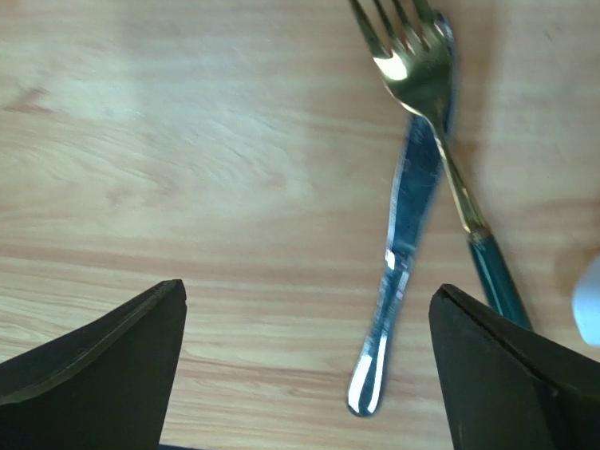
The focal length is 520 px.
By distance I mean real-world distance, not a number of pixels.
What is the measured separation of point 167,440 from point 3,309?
118 mm

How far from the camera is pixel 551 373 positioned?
0.263 ft

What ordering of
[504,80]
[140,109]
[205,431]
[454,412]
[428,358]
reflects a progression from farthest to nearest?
[205,431], [428,358], [140,109], [504,80], [454,412]

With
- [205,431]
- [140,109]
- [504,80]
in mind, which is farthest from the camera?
[205,431]

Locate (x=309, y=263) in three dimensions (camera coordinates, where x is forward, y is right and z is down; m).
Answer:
(0.231, 0.004, 0.017)

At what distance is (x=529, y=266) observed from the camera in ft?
0.693

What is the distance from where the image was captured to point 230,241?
9.17 inches

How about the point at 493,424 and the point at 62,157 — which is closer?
the point at 493,424

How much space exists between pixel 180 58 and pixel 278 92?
0.133 ft

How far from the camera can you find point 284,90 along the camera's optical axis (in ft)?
0.651

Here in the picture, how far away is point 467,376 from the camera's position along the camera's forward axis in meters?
0.112

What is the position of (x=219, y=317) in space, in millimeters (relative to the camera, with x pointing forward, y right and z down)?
(254, -39, 46)

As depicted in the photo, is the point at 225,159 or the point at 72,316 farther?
the point at 72,316

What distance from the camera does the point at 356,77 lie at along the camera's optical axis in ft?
0.628

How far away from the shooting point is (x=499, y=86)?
18.3 centimetres

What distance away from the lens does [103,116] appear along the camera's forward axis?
0.714 feet

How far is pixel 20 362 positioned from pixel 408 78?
152mm

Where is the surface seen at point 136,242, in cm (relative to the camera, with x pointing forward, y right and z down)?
(24.2, -7.6, 0.8)

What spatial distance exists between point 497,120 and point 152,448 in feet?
0.513

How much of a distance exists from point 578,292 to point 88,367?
0.175m

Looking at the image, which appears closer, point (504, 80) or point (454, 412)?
point (454, 412)

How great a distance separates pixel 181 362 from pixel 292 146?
0.136m

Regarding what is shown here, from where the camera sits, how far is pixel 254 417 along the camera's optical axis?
0.280m
